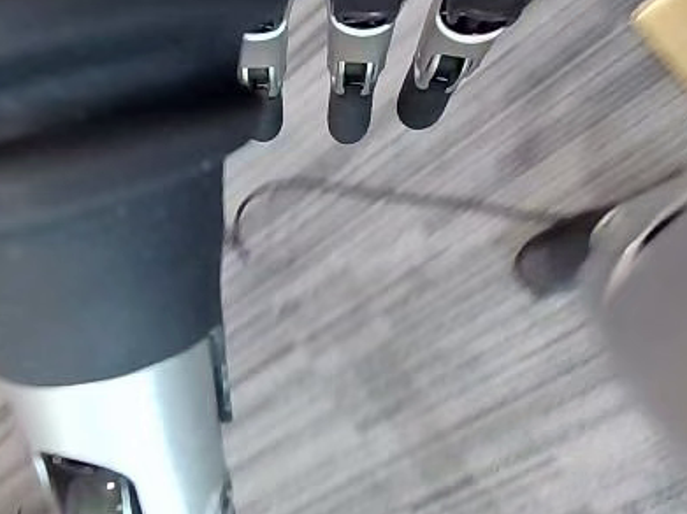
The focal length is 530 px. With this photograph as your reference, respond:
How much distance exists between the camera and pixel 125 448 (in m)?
0.064

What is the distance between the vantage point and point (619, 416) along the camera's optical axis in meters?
0.546

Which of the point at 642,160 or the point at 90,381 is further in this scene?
the point at 642,160

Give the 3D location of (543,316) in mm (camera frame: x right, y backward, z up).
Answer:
(194, -557, -59)

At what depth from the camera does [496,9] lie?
0.355 ft

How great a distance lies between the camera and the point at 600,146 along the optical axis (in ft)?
1.805

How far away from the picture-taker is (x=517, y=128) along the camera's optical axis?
56.6 cm

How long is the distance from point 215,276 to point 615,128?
0.567 metres

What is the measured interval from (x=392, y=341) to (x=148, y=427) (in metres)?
0.530

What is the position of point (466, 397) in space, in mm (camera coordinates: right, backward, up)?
(124, -570, -144)

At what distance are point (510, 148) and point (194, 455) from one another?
547 millimetres

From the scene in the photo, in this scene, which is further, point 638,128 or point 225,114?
point 638,128

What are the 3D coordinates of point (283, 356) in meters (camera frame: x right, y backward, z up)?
(-0.069, -0.608, -0.116)

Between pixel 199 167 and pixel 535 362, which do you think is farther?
pixel 535 362

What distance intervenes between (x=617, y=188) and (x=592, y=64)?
0.124 meters

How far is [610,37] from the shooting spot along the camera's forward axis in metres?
0.553

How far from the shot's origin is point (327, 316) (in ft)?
1.965

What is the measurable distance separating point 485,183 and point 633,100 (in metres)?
0.148

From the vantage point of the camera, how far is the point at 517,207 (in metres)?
0.564

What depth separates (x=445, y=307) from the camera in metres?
0.574

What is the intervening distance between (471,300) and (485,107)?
0.200m
